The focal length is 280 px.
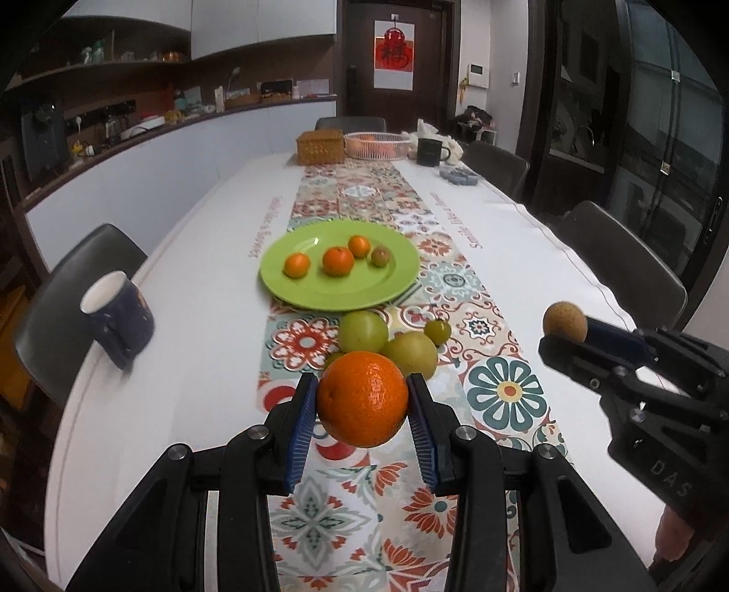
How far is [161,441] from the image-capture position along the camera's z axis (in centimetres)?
19.8

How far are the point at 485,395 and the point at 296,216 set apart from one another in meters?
0.464

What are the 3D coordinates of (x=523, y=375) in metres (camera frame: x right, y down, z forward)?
(0.175, 0.071, 0.260)

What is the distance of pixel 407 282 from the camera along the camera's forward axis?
0.341m

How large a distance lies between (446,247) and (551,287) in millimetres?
193

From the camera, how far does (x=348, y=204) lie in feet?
1.873

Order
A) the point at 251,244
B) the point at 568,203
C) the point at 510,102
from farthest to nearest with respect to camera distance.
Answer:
the point at 568,203, the point at 510,102, the point at 251,244

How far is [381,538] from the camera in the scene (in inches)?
6.14

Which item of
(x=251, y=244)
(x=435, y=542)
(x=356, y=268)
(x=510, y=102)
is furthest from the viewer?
(x=510, y=102)

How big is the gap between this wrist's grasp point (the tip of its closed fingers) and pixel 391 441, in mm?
118

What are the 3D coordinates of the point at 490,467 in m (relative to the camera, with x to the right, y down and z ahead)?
(0.035, 0.042, 0.061)

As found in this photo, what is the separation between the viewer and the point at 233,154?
64.38 inches

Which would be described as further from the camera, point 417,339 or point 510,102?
point 510,102

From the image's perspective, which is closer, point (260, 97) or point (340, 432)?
point (340, 432)

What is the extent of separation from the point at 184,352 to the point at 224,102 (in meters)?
2.067

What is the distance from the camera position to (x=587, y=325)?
114mm

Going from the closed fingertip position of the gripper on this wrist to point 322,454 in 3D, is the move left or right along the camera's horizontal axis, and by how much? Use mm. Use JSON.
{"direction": "left", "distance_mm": 31}

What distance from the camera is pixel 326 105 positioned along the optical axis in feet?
4.984

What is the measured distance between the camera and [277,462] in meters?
0.069

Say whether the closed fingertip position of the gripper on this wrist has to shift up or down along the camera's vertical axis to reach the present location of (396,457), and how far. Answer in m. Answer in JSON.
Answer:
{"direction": "down", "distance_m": 0.086}

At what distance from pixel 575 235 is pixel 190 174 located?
1812mm

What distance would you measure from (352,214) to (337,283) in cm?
22.9

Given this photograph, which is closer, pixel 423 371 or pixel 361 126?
pixel 423 371

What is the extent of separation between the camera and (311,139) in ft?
2.564

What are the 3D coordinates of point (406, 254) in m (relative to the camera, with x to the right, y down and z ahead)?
(0.064, -0.079, 0.393)

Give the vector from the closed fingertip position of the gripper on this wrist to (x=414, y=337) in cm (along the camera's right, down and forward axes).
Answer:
(4.7, -1.0, 11.3)

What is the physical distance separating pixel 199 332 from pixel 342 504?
0.832 ft
